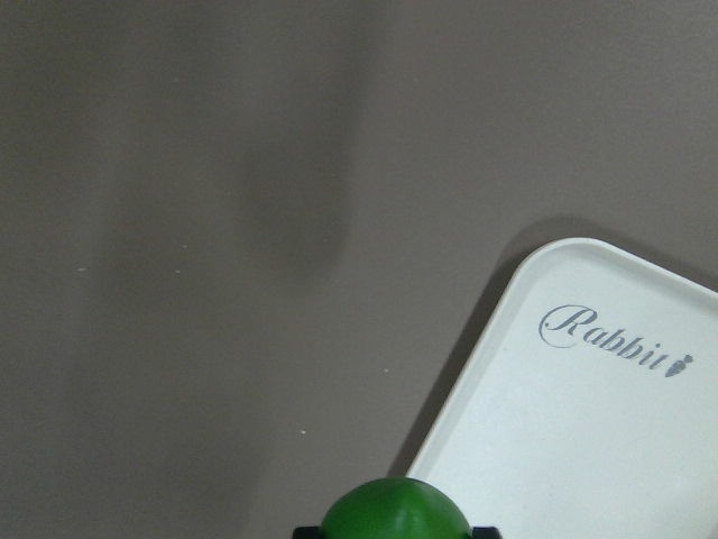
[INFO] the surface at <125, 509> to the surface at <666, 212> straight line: 36.3 centimetres
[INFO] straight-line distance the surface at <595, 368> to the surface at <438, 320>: 9.4 centimetres
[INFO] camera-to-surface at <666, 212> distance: 27.5 centimetres
